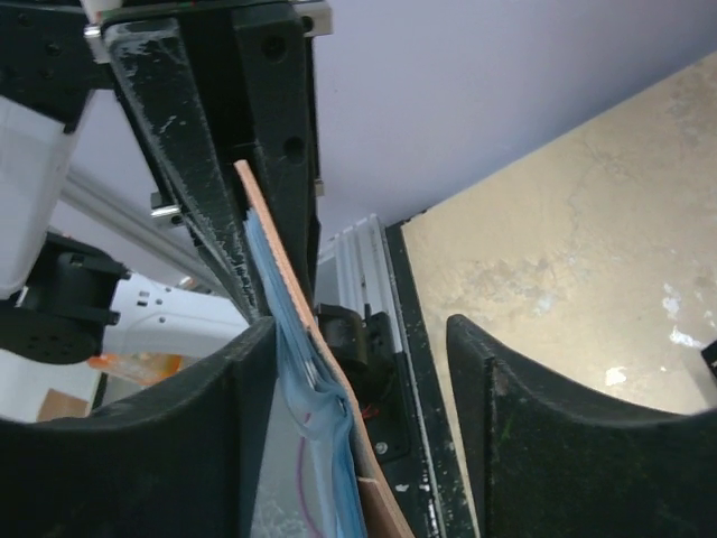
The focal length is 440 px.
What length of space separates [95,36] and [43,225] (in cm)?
21.5

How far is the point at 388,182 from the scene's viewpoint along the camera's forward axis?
694mm

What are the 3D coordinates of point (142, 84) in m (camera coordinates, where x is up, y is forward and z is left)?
(0.058, 0.133, 0.068)

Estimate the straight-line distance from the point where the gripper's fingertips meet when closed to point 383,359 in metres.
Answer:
0.435

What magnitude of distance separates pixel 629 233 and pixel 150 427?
21.42 inches

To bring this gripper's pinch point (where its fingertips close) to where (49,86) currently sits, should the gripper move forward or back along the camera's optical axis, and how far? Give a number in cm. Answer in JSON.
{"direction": "forward", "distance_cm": 5.8}

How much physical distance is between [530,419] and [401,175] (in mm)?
638

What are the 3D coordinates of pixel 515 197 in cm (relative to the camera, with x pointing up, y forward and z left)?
(10.7, 60.7, -20.7)

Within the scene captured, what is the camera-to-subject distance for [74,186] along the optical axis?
0.607 metres

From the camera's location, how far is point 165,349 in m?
0.408

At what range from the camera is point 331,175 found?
26.65 inches

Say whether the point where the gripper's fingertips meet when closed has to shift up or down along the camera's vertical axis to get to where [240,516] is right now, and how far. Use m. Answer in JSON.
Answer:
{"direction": "down", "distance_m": 0.038}

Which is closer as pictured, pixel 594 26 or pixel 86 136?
pixel 594 26

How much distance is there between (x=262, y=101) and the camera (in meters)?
0.145

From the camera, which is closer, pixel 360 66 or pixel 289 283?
pixel 289 283

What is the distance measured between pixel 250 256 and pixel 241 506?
3.30 inches

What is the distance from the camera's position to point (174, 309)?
40.5 cm

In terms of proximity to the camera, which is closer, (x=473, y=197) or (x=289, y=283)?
(x=289, y=283)

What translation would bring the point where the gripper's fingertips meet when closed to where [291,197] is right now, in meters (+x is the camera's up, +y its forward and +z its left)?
(0.043, 0.009, 0.026)

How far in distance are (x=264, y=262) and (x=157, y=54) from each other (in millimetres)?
70

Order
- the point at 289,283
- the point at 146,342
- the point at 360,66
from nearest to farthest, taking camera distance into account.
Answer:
the point at 289,283 < the point at 146,342 < the point at 360,66

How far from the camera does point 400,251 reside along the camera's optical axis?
0.686 m

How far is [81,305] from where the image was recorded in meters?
0.360

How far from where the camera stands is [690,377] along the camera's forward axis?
15.46 inches

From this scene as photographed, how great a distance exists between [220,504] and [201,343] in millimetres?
354

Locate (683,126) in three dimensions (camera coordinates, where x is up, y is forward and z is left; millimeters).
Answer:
(177, 516, -378)

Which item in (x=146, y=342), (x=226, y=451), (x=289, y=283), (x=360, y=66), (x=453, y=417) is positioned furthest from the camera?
(x=360, y=66)
